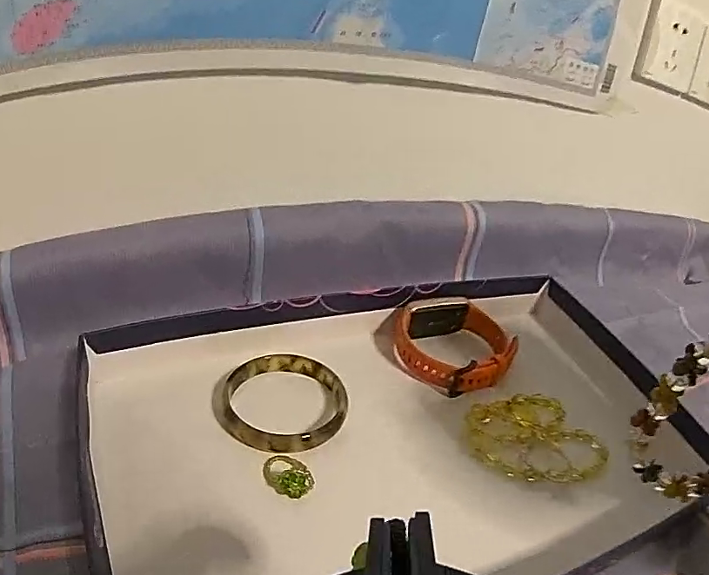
How far away from the viewer does the surface at column 370, row 485 sit in centimeters? Reply in plain English.
Answer: The camera depth at the surface at column 370, row 485 is 22.3 cm.
How far is the surface at column 502, row 199 from where the picture was taken in centimeters? Reply in plain English.
Answer: The surface at column 502, row 199 sits 43.6 cm from the camera.
Work out how much farther the surface at column 353, row 106 lies from the camera than the surface at column 112, row 168 does. [centimeters] Reply in plain English.
Answer: With the surface at column 112, row 168 set to zero depth, the surface at column 353, row 106 sits at 4.6 cm.
In this picture, how far from the camera is the surface at column 22, row 262 in centimeters? Reply in plain English.
Answer: The surface at column 22, row 262 lies at roughly 28.0 cm from the camera.
Calculate the distance from the surface at column 112, row 168 to the surface at column 358, row 262. [centimeters] Reply in plain English.
Answer: Straight-line distance, the surface at column 112, row 168 to the surface at column 358, row 262: 17.9 cm.
What's the depth of the surface at column 300, row 506 in this frame in centimeters? Reply in plain English.
Answer: The distance between the camera and the surface at column 300, row 506 comes out to 20.9 cm.
Depth of the surface at column 358, row 262 from the viewer in centimeters? Reply in plain English.
Answer: The z-distance from the camera to the surface at column 358, row 262 is 37.7 cm.
